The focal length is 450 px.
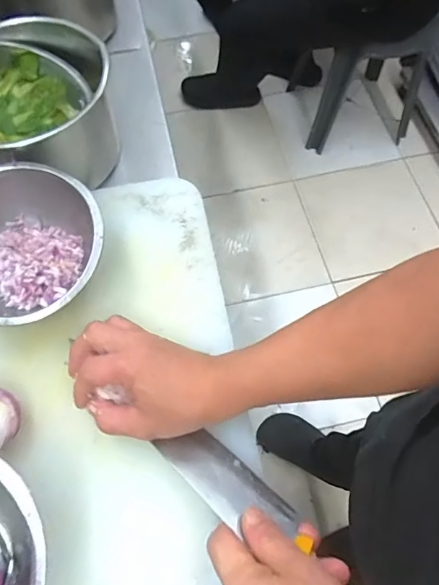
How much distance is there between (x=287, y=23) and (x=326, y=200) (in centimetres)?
54.5

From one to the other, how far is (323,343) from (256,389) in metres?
0.061

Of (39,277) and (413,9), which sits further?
(413,9)

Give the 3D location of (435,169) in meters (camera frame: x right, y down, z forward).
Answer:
(0.739, -0.422, 1.577)

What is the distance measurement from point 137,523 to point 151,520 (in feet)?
0.037

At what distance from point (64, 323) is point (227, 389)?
181mm

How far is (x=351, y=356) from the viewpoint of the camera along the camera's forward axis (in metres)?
0.309

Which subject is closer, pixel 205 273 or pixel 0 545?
pixel 0 545

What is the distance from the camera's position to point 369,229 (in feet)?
4.789

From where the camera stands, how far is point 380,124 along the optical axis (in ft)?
5.513

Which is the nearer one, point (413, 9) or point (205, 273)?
point (205, 273)

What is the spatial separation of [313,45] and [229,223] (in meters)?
0.595

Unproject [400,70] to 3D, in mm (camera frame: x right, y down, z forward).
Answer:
(656, -808, 1657)

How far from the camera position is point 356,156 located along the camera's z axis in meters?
1.630

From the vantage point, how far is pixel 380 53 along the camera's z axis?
129.2cm

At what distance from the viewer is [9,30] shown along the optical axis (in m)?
0.463

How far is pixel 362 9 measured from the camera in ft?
3.653

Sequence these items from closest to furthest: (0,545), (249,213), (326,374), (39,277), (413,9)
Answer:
(326,374), (0,545), (39,277), (413,9), (249,213)

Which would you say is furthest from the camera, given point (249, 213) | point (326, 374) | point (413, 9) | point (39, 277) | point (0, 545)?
point (249, 213)

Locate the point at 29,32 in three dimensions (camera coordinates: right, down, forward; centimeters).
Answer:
(-20.1, -27.6, 46.7)

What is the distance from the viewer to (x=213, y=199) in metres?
1.510

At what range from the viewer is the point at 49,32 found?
0.469 m

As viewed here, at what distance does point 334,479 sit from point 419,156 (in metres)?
1.129
